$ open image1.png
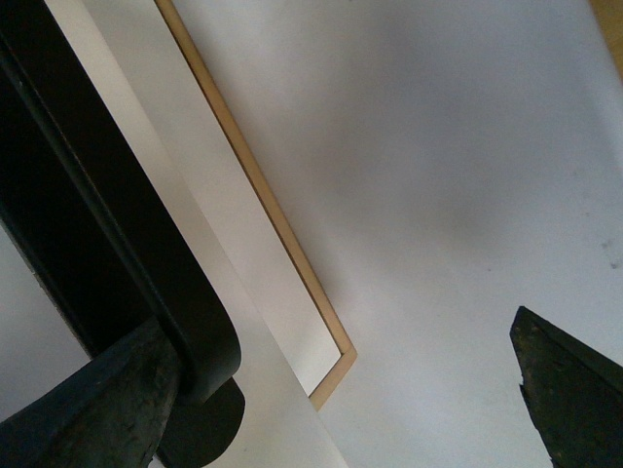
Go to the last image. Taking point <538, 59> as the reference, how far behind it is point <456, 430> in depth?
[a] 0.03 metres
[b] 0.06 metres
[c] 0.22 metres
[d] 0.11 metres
[d] 0.11 metres
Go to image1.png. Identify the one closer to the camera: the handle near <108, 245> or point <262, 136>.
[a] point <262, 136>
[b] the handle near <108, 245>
[b] the handle near <108, 245>
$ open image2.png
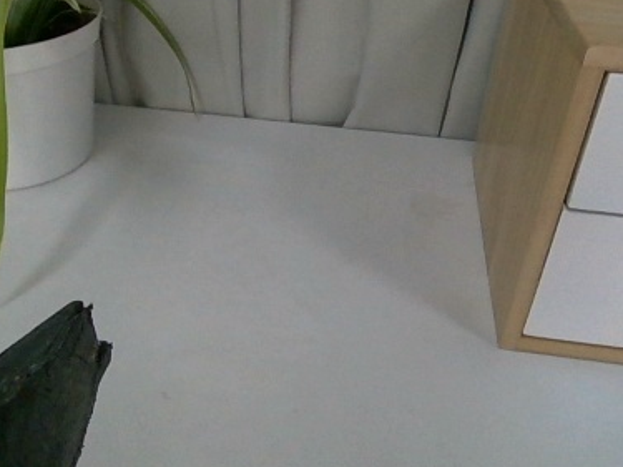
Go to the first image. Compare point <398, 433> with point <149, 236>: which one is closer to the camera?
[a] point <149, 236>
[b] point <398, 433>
[a] point <149, 236>
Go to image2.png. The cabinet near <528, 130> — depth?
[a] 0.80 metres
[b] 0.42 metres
[b] 0.42 metres
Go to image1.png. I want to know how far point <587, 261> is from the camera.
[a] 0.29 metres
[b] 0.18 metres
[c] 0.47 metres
[b] 0.18 metres
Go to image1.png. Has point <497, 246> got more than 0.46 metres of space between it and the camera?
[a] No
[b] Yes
[a] No
